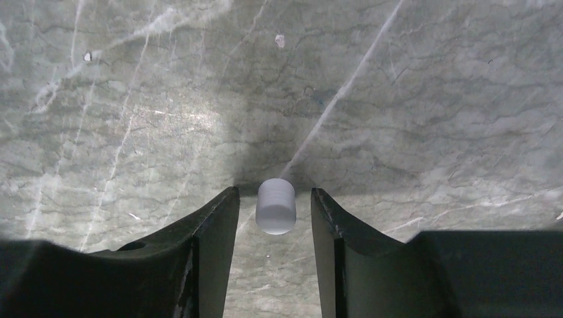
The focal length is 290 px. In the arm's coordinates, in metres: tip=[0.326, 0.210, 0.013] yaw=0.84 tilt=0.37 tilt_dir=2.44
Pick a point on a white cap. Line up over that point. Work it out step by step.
White cap: at (276, 211)
Where the gripper would land: (275, 193)
Offset right in the image ~ 0.001 m
Offset up in the image ~ 0.001 m
Image right, in the arm's axes = (cos(yaw), sin(yaw)) = (cos(0.84), sin(0.84)) = (0.667, 0.745)
Image up, in the arm's axes = (-sin(yaw), cos(yaw)) = (-0.745, 0.667)
Move = offset right * image right + offset up * image up = 0.001 * (0.667, 0.745) + 0.001 * (-0.745, 0.667) = (0.000, 0.001) m
Target = tip + move = (0.326, 0.210) + (0.000, 0.001) = (0.326, 0.211) m
Distance to move = sqrt(0.000**2 + 0.001**2) = 0.001 m
Lined up before moving (within 0.02 m)? 0.001 < 0.02, so yes
